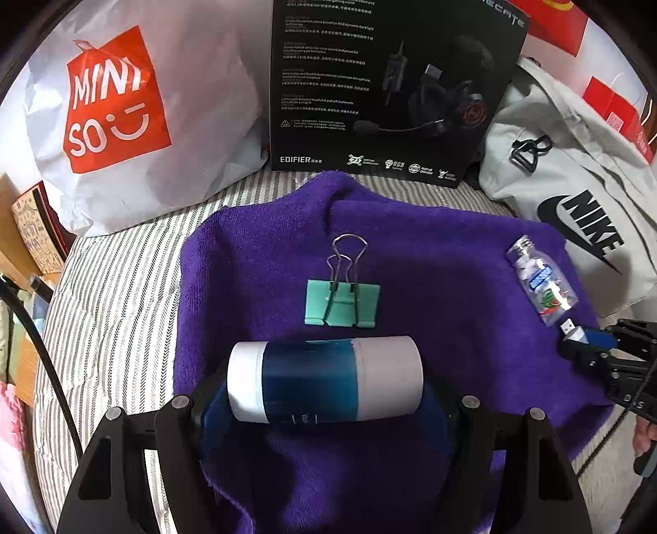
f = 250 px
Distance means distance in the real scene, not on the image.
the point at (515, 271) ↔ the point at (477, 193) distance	12 centimeters
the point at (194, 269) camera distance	13 centimeters
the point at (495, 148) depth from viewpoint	20 centimeters
